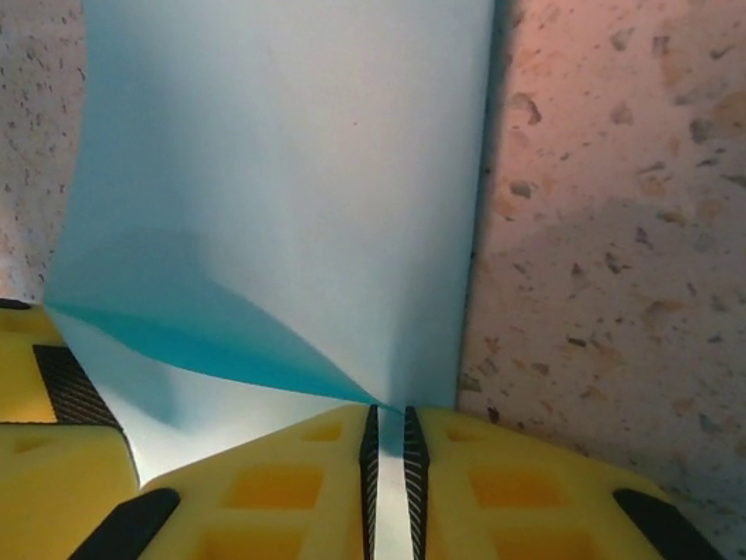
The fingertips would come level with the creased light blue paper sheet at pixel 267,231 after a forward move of 2 centimetres.
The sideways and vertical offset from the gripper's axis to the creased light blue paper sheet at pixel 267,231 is 2 centimetres left and 3 centimetres up.
